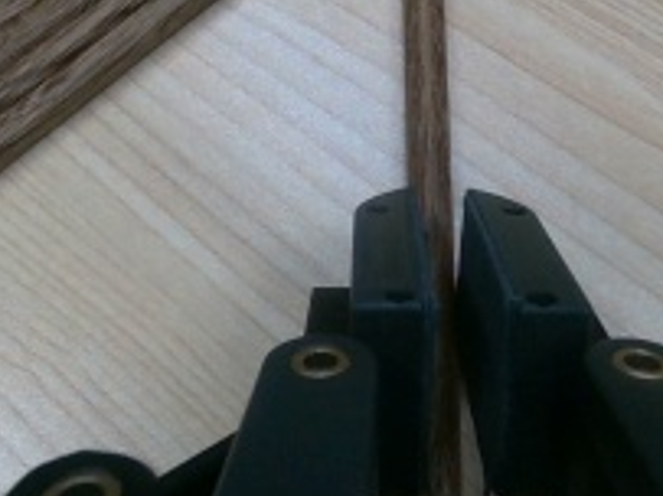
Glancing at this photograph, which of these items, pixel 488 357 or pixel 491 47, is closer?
pixel 488 357

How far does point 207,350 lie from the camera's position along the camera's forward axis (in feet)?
0.361

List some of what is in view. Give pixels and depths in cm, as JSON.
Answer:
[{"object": "chopstick", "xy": [426, 27], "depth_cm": 13.1}]

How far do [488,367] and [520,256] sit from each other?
0.044 feet

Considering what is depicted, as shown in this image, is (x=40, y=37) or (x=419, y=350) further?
(x=40, y=37)

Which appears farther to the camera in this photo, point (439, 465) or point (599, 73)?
point (599, 73)

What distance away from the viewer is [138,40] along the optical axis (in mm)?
125

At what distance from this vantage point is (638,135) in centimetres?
12.4

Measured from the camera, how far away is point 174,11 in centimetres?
12.7

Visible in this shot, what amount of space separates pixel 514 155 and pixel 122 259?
6.8cm

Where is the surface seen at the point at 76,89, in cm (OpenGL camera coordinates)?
(-4.3, 2.7, -12.1)

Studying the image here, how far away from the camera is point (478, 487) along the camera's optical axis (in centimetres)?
8.5

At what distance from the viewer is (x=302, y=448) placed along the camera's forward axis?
0.061 meters

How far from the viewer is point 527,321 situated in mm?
74

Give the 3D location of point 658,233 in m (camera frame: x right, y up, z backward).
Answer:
(0.055, 0.002, -0.117)

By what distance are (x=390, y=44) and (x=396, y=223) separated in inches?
2.09

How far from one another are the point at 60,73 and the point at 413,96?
61 mm

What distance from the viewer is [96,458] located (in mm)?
63
